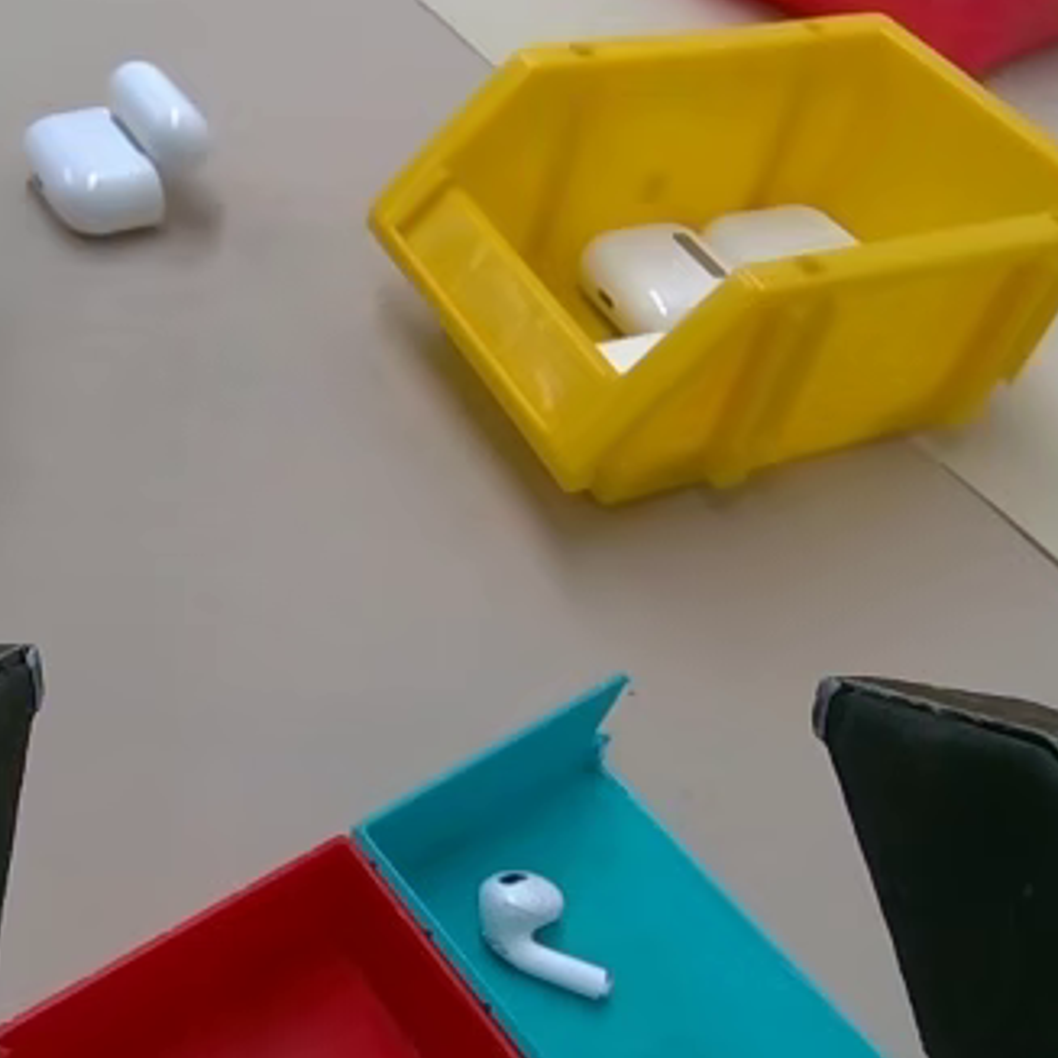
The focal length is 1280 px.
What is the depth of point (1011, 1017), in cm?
7.7
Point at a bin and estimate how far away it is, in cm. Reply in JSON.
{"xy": [752, 380], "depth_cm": 30.2}
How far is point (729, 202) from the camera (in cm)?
40.8
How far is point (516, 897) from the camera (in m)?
0.236
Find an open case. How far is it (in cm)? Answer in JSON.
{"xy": [118, 147], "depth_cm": 38.6}
